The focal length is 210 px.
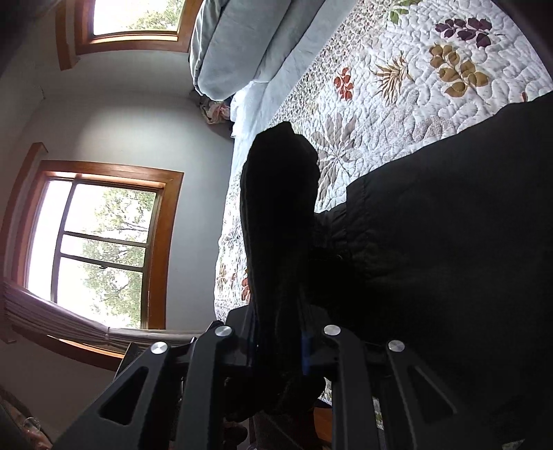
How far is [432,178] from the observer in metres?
0.124

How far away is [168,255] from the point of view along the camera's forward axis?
1639mm

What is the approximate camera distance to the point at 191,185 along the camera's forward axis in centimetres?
185.8

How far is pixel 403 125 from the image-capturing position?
0.212 metres

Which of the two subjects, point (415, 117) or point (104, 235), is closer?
point (415, 117)

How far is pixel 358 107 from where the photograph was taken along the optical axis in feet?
1.000

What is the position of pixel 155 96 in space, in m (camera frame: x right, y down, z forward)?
(-1.458, -1.655, 1.815)

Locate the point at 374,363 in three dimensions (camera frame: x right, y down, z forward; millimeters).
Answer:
(37, 48, 63)

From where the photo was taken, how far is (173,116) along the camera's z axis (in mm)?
1894

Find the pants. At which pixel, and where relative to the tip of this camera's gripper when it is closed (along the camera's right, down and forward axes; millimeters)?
(280, 207), offset (0, -50, -27)

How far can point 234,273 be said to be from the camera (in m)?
0.807

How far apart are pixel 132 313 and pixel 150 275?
0.394m

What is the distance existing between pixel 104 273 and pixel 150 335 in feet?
2.440

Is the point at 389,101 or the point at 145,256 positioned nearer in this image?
the point at 389,101

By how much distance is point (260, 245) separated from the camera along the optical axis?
0.098 metres

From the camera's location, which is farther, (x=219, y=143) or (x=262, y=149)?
(x=219, y=143)

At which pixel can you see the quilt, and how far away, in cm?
(414,86), 18.1 cm

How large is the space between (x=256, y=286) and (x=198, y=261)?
5.901 feet

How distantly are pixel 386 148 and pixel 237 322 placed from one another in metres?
0.279
